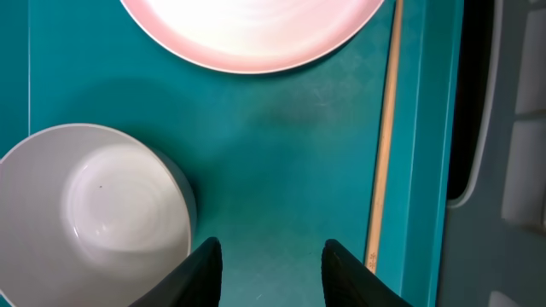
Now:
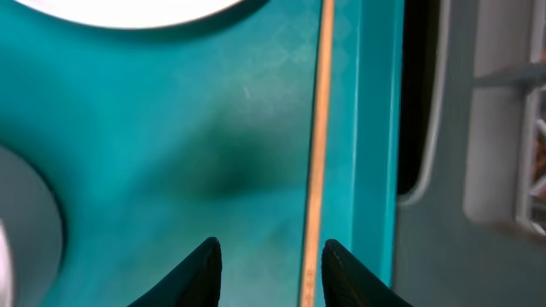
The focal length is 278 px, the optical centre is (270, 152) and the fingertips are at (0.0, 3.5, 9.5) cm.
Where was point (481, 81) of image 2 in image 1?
[521, 117]
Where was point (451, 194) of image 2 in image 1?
[492, 201]
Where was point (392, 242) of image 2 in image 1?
[441, 238]
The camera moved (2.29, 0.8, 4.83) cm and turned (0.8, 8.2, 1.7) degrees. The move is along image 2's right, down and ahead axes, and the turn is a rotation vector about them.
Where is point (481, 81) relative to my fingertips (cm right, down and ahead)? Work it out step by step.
Same point in image 1: (521, 117)
Lens distortion: small
Without the rotation = (521, 117) rotated by (-0.8, -8.2, -1.7) degrees = (455, 118)
Disparity in y = 118 - 81 = 37 px
Pixels from centre = 118 - 152 = -34 px
Depth = (focal length * move down - pixels from centre * move ahead) / disparity = (278 * 0.8 - (-34) * 4.83) / 37 = (222.4 - (-164.22)) / 37 = 386.62 / 37 = 10.4 cm
Right of the camera = (x - centre x) * depth / focal length = (481 - 270) * 10.4 / 278 = 7.9 cm
Down from the camera = (y - centre y) * depth / focal length = (81 - 152) * 10.4 / 278 = -2.7 cm
Offset = (right, down, depth) - fingertips = (7.9, -2.7, 10.4) - (0.0, 3.5, 9.5) = (7.9, -6.2, 0.9) cm
Would the fingertips close on that exact spot? no
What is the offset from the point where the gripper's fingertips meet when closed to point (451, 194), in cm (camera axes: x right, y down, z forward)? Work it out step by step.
Same point in image 1: (492, 201)
Lens distortion: small
Without the rotation = (492, 201) rotated by (-0.8, -8.2, -1.7) degrees = (435, 195)
Disparity in x = 435 - 451 = -16 px
Pixels from centre = 435 - 270 = 165 px
Depth = (focal length * move right - pixels from centre * move ahead) / disparity = (278 * 2.29 - 165 * 4.83) / (-16) = (636.62 - 796.95) / (-16) = -160.33 / (-16) = 10.0 cm
Right of the camera = (x - centre x) * depth / focal length = (451 - 270) * 10.0 / 278 = 6.5 cm
Down from the camera = (y - centre y) * depth / focal length = (194 - 152) * 10.0 / 278 = 1.5 cm
Offset = (right, down, depth) - fingertips = (6.5, 1.5, 10.0) - (0.0, 3.5, 9.5) = (6.5, -2.0, 0.5) cm
Would the fingertips close on that exact spot? no
